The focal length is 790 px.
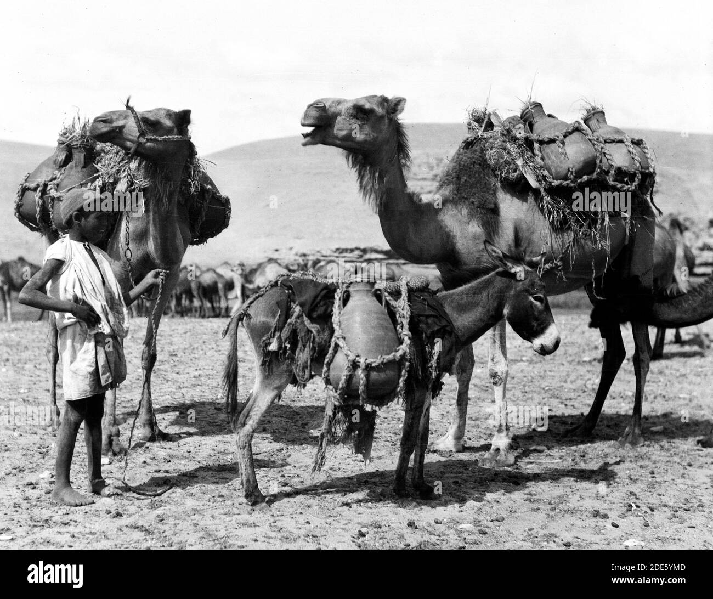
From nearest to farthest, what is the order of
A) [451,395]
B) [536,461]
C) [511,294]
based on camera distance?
[511,294], [536,461], [451,395]

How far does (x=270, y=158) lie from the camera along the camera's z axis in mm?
52281

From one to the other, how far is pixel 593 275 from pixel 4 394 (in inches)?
297

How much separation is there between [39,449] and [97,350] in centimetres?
246

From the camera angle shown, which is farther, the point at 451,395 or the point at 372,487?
the point at 451,395

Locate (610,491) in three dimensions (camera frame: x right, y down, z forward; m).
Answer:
(2.34, 1.77, 7.27)

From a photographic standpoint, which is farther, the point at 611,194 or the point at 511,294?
the point at 611,194

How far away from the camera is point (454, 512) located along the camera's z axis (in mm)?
6461

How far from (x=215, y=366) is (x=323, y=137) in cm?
655

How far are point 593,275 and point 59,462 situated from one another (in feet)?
19.0

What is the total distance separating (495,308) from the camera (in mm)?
6820

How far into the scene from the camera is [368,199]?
7.58 meters

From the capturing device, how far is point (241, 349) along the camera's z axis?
14469 millimetres

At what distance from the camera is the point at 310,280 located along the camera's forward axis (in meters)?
6.63

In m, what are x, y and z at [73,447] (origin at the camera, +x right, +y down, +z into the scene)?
(-2.21, 1.15, 6.16)

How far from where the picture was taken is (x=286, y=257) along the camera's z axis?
107ft

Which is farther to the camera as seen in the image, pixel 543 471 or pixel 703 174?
pixel 703 174

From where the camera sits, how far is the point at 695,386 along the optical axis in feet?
40.3

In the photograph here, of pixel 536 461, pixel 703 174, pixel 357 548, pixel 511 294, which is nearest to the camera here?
pixel 357 548

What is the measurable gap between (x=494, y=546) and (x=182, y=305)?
21971 mm

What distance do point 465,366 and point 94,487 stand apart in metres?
3.86

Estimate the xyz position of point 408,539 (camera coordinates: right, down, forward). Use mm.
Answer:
(380, 1760, 5793)

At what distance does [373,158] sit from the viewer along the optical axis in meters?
7.29
